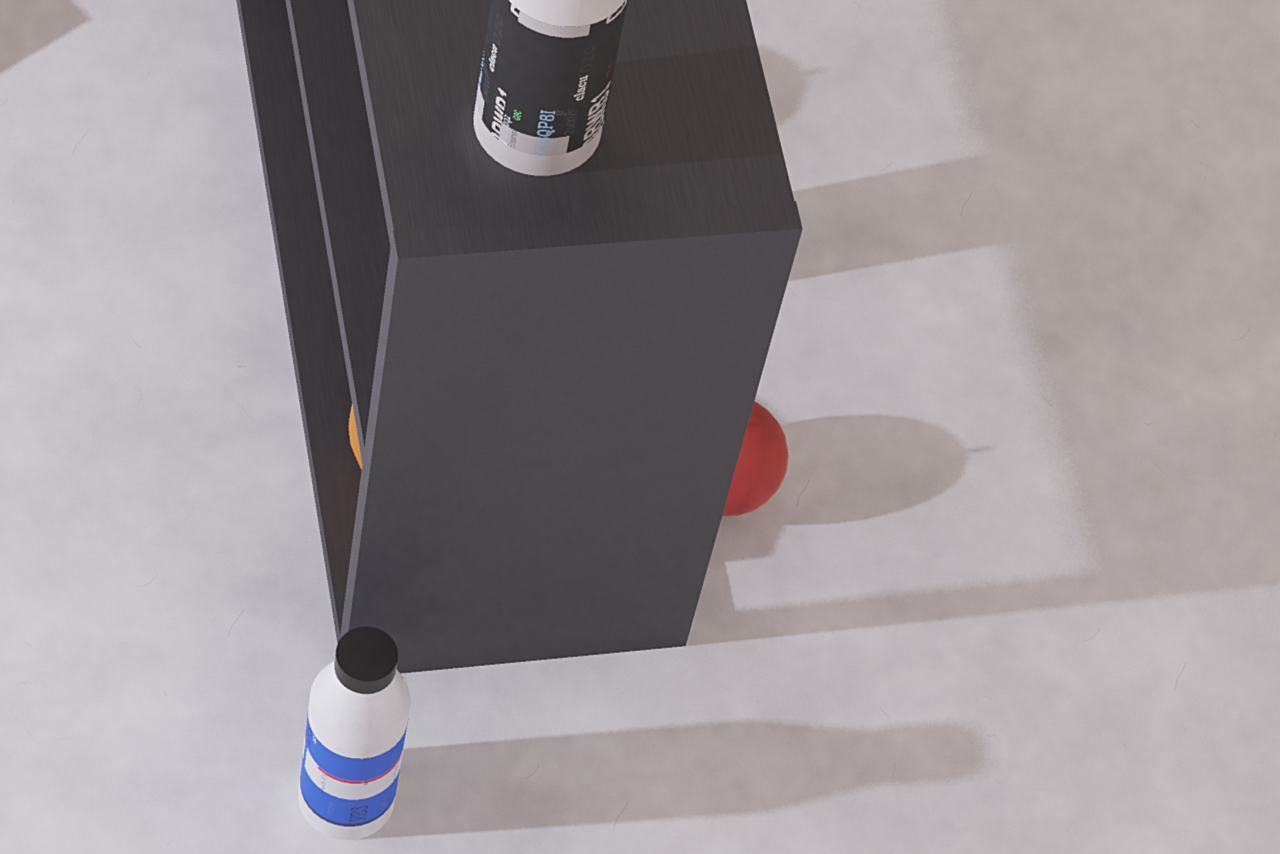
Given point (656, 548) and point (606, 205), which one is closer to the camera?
point (606, 205)

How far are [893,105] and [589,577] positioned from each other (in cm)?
43.0

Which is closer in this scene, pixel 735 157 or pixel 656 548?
pixel 735 157

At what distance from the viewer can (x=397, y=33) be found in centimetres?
180.4

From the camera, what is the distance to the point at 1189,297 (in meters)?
2.259

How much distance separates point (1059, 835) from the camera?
2.063 metres

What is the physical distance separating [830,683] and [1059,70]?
0.446 metres

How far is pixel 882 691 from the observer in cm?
209.5

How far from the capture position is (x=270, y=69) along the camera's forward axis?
2.243m

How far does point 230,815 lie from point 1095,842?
1.469 feet

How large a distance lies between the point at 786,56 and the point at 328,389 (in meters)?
0.368

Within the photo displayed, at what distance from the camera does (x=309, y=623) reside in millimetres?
2073

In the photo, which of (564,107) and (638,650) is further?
(638,650)

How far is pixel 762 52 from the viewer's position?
2.314 m

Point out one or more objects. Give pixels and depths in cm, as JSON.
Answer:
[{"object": "bottle", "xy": [354, 737], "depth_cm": 191.9}]

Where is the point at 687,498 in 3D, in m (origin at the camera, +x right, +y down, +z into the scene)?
(0.023, 0.035, 1.961)

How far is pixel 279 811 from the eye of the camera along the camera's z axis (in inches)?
79.25

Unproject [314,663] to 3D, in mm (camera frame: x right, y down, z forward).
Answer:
(-169, 123, 2061)
